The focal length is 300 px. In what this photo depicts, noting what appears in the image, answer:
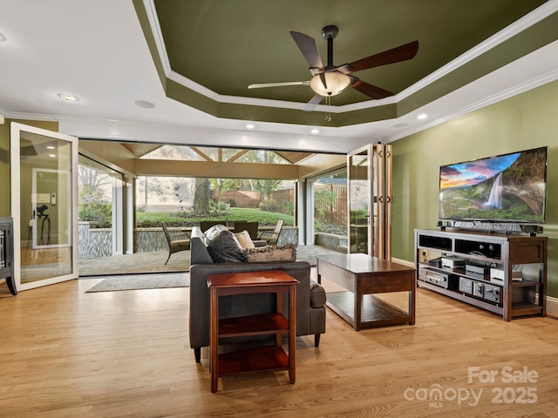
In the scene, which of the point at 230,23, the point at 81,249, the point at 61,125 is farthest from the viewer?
the point at 81,249

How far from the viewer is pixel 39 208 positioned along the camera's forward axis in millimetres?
4316

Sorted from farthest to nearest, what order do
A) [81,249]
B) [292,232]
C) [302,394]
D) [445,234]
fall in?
[292,232] > [81,249] > [445,234] > [302,394]

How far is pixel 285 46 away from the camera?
10.1ft

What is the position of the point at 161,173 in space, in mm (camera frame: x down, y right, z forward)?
(-966, -3208, 8125)

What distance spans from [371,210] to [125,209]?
634 centimetres

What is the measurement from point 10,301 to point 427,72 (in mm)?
5710

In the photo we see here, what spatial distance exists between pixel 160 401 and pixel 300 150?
4524 millimetres

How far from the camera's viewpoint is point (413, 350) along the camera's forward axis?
226 cm

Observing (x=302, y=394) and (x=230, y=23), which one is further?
(x=230, y=23)

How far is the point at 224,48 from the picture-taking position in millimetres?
3121

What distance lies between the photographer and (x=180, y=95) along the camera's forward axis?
380cm

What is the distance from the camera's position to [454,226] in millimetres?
3781

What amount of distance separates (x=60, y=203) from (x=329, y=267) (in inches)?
162

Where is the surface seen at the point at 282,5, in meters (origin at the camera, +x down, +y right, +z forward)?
(-1.68, 0.03, 2.46)

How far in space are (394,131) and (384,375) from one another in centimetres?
428

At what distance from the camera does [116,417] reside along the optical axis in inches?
60.3

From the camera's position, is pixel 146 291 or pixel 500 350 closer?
pixel 500 350

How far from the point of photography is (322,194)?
30.3ft

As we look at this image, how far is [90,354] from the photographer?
221 cm

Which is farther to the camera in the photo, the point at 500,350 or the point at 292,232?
the point at 292,232

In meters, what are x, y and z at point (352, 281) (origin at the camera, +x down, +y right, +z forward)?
(0.67, 0.67, 2.72)

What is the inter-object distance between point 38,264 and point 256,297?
385 centimetres
